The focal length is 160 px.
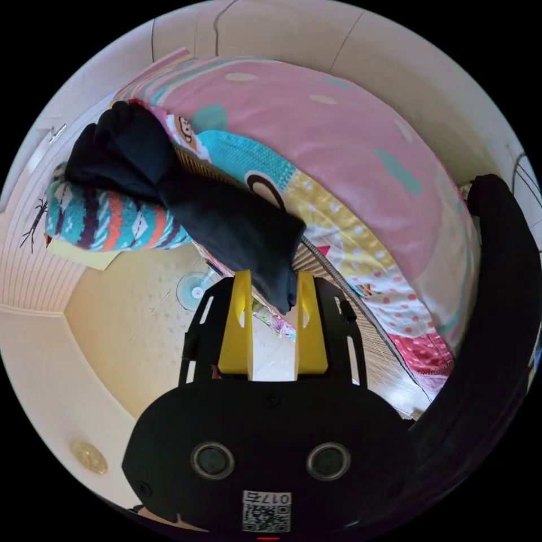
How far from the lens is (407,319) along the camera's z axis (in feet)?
0.490
